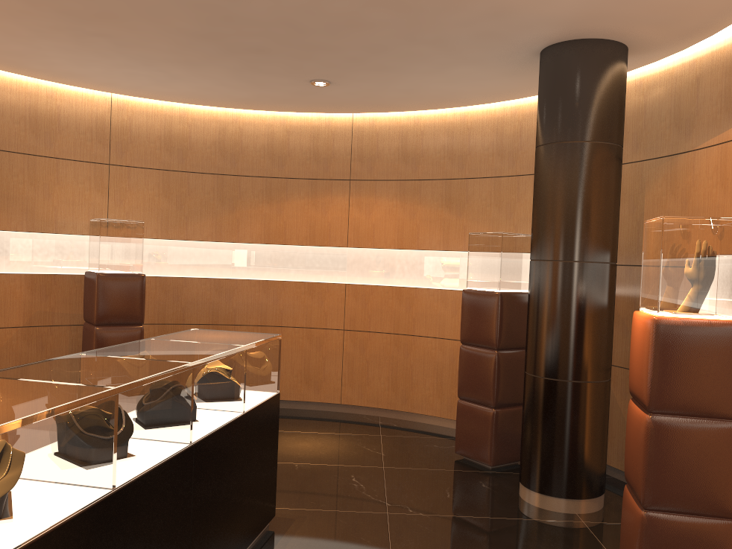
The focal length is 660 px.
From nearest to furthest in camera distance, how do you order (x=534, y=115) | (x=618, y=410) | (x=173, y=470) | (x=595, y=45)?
(x=173, y=470), (x=595, y=45), (x=618, y=410), (x=534, y=115)

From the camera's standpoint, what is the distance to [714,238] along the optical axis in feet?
10.7

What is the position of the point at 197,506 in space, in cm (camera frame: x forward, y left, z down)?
(305, 78, 108)

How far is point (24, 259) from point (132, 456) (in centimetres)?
464

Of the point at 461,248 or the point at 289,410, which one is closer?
the point at 461,248

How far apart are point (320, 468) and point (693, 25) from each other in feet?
13.7

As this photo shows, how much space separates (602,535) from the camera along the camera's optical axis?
14.1 ft

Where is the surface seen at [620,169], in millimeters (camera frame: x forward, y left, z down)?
(4715, -1809, -747)

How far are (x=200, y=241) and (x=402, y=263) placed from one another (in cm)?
224

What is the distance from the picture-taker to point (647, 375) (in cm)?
331

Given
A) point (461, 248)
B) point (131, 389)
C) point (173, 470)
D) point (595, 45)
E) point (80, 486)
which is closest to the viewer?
point (80, 486)

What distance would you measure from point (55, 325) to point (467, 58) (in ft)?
15.4

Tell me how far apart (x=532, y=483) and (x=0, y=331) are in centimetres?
497

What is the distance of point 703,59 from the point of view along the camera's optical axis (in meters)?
4.67

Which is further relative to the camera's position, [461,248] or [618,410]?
[461,248]

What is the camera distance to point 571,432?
463 centimetres

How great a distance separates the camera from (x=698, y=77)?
471 cm

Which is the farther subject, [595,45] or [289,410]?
[289,410]

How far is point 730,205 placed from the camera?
431 centimetres

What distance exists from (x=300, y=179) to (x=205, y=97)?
1.34 meters

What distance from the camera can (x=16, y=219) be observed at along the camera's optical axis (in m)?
6.28

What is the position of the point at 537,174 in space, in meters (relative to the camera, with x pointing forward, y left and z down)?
(4.84, -1.26, -0.73)

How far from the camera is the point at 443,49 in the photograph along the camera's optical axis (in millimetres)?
4934
